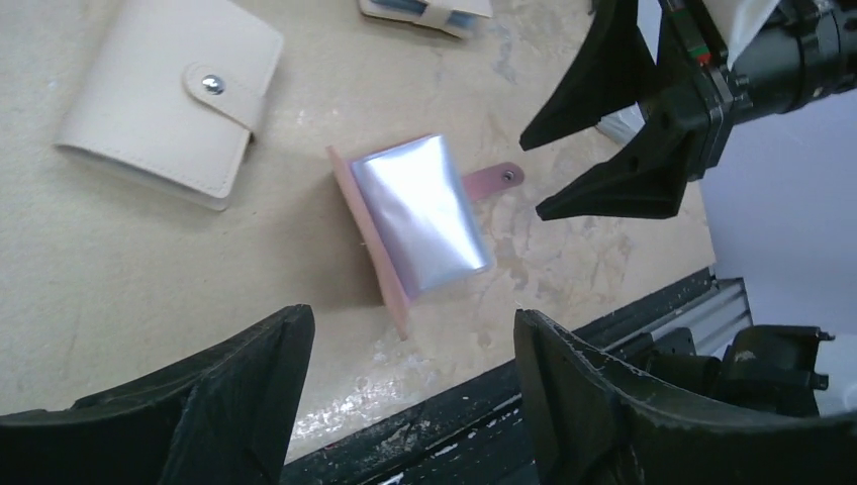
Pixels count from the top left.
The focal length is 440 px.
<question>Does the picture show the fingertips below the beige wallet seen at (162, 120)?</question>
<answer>yes</answer>
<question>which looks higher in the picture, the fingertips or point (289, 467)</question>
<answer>the fingertips</answer>
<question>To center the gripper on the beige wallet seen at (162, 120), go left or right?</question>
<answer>left</answer>
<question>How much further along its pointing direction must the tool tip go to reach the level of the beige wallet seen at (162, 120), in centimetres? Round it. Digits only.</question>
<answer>10</answer>
